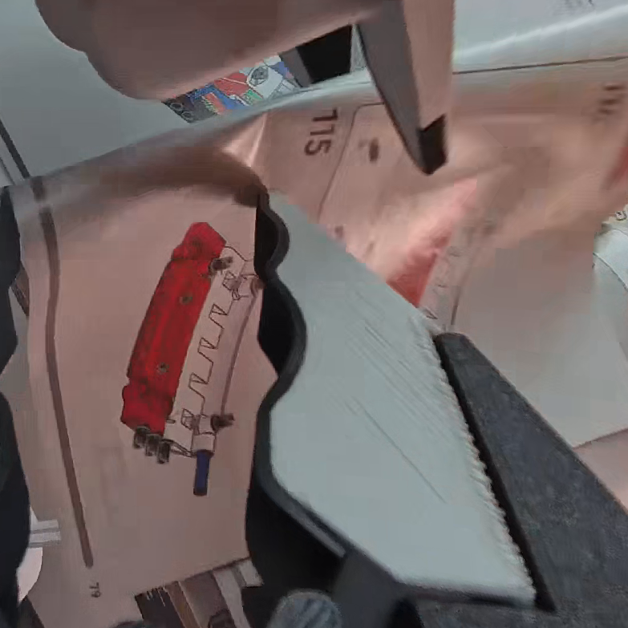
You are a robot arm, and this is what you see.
[request] Which one is closer to the lens, point x=80, y=338 or point x=99, y=621, in this image?
[reply] Point x=80, y=338.
[request] Checking: how far is point x=374, y=233 from my camera right now? Roughly is fine. Say it as you would aloud.
[reply] Eighteen centimetres.
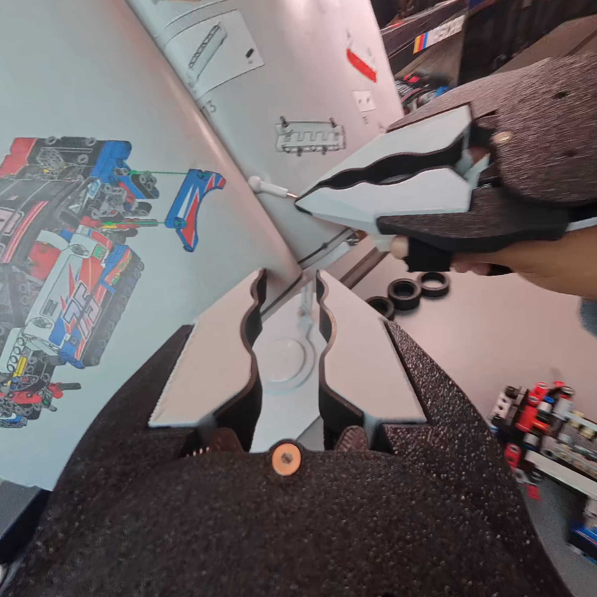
[request] Which one is closer to the lens, point x=442, y=289 or point x=491, y=271, in this image?
[reply] Point x=491, y=271.
[request] Checking: how far is point x=340, y=115 from my camera right now? Roughly is fine. Say it as you would aloud.
[reply] Twenty centimetres.
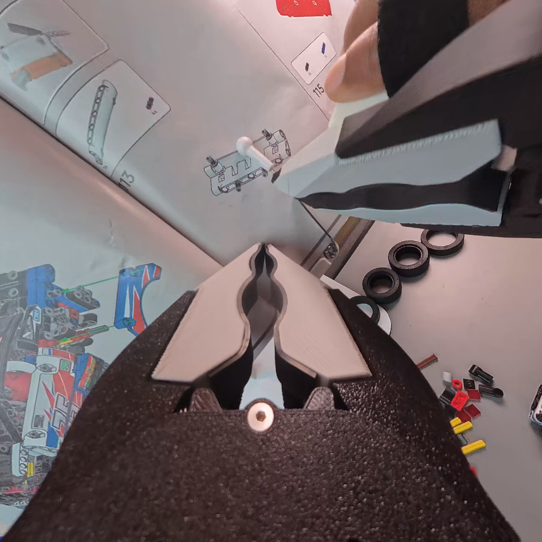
[request] Which one is closer to the lens, point x=52, y=313 or point x=174, y=318, in this image?
[reply] Point x=174, y=318.
[request] Checking: how far is point x=140, y=109 from my camera right now? Roughly is fine. Say it as you would aloud.
[reply] Eleven centimetres.
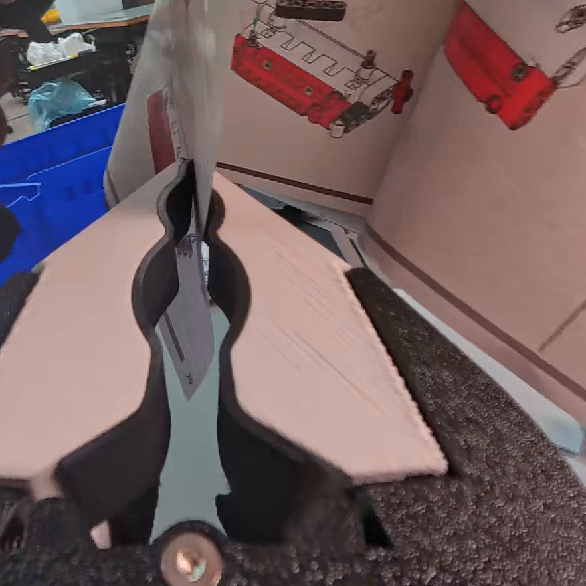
[request] Which one is closer to the lens, point x=189, y=61 or point x=273, y=555, in this image?
[reply] Point x=273, y=555.
[request] Checking: how far is point x=370, y=146 from my camera right now? Roughly is fine. Say it as you would aloud.
[reply] Twenty-one centimetres.
